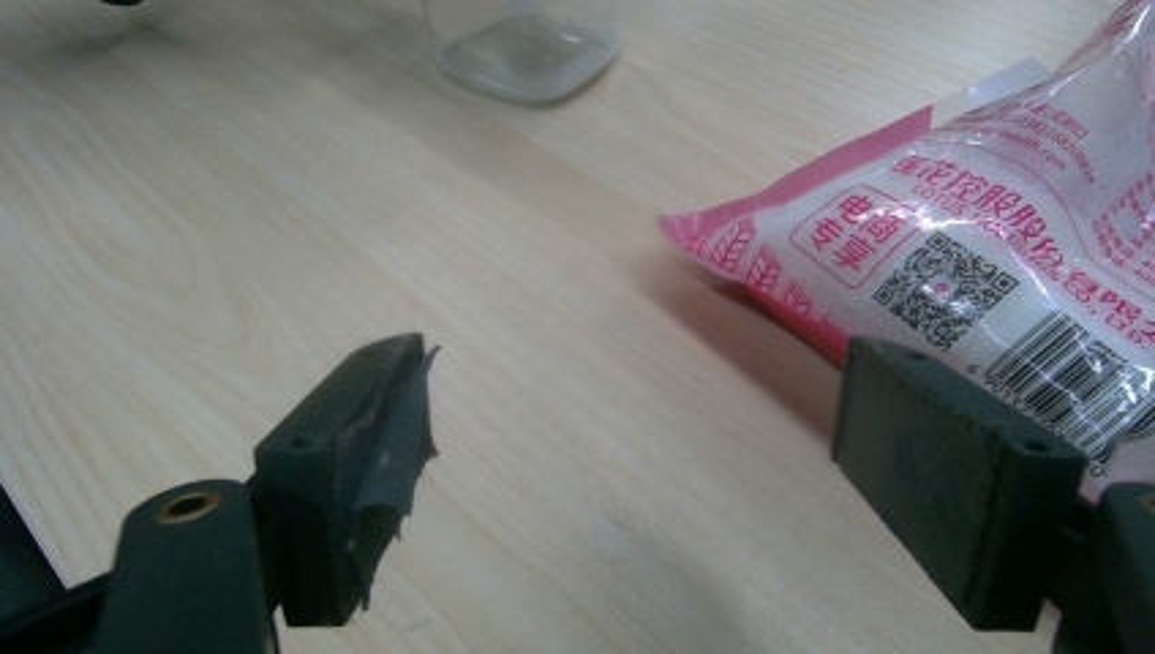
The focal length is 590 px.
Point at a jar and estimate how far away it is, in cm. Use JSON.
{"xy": [524, 50], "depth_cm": 27.2}
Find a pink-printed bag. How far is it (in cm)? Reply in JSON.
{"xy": [957, 243], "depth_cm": 12.5}
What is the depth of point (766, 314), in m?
0.19
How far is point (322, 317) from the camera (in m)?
0.18
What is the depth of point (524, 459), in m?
0.16
